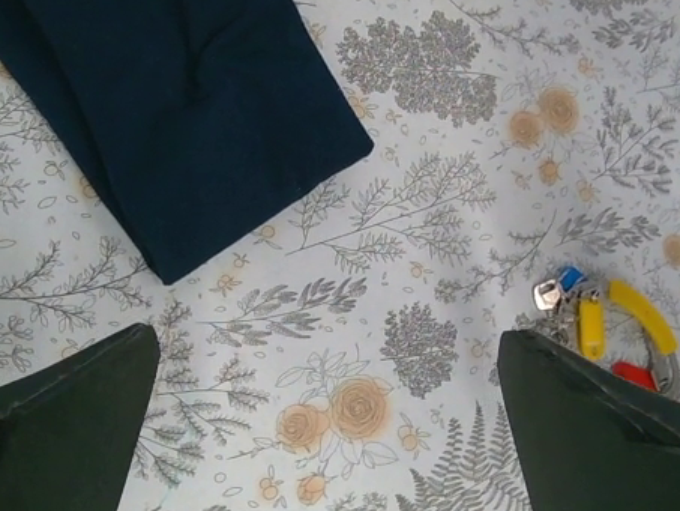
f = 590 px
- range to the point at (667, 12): 54 centimetres.
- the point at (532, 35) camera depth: 47 centimetres.
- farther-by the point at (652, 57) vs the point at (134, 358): 39 centimetres.
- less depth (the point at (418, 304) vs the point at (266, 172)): The point at (266, 172).
